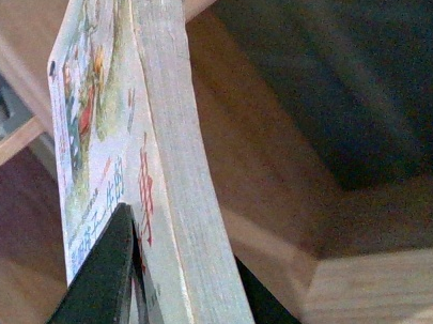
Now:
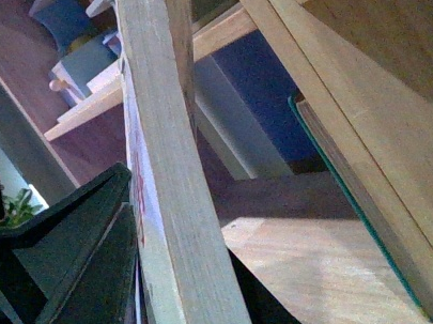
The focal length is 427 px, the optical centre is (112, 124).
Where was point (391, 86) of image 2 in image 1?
hidden
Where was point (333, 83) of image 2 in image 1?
hidden
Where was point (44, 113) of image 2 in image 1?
out of view
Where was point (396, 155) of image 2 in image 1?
hidden
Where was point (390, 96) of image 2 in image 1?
hidden
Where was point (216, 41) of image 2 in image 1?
[23, 138]
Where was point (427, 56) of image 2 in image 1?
hidden
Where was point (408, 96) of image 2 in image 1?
hidden
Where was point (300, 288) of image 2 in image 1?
out of view
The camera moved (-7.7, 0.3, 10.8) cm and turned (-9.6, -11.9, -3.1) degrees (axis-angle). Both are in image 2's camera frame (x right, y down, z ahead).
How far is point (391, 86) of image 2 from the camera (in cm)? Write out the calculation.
Match in image 1: hidden, so can't triangulate
Depth ≈ 27.7 cm
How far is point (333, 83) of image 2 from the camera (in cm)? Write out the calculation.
Match in image 1: hidden, so can't triangulate
Depth ≈ 26.9 cm
